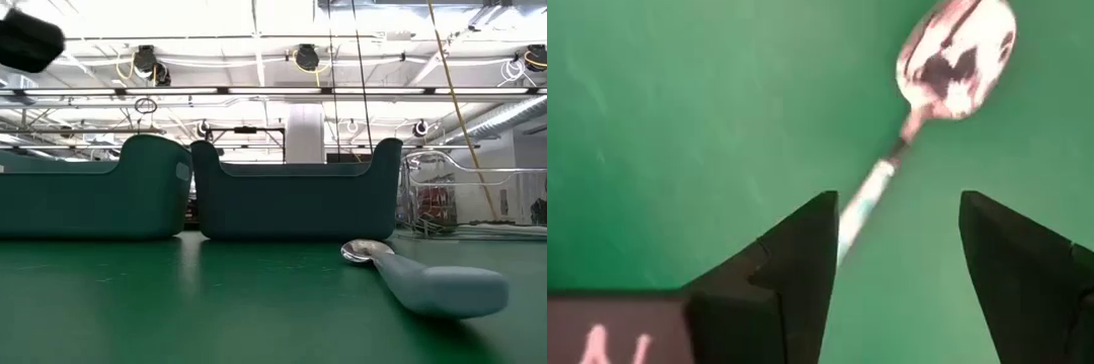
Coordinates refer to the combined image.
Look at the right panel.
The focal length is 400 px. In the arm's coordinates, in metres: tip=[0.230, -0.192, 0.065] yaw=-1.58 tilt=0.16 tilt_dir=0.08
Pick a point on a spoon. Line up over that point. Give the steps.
Spoon: pixel (942, 67)
Going straight down, the gripper lands at: (891, 162)
Error right in the image ≈ 0.019 m
Error up in the image ≈ 0.039 m
Image right, in the arm's axes = (cos(yaw), sin(yaw)) = (cos(-1.58), sin(-1.58)) = (-0.009, -1.000)
Image up, in the arm's axes = (-sin(yaw), cos(yaw)) = (1.000, -0.009)
Move = error right · image right + error up · image up = 0.019 · (-0.009, -1.000) + 0.039 · (1.000, -0.009) = (0.039, -0.019) m
Target = tip + move = (0.230, -0.192) + (0.039, -0.019) = (0.269, -0.211) m
Length of the move = √(0.039² + (-0.019)²) = 0.043 m
Lined up before the move (within 0.02 m)? 0.043 ≥ 0.02, so no
